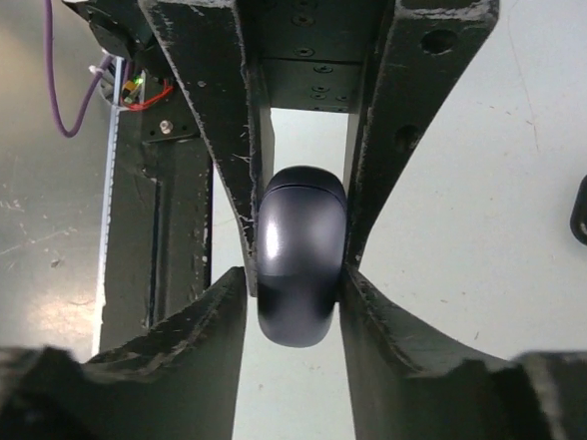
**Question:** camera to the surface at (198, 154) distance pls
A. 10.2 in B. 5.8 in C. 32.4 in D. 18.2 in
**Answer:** D.

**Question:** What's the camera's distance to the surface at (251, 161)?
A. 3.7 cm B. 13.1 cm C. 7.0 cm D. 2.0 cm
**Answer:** B.

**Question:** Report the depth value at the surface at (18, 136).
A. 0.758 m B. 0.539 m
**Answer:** B.

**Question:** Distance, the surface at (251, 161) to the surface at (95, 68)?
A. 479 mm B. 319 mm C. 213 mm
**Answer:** A.

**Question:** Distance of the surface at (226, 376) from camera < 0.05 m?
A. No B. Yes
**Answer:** A.

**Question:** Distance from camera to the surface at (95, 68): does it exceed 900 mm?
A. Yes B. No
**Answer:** B.

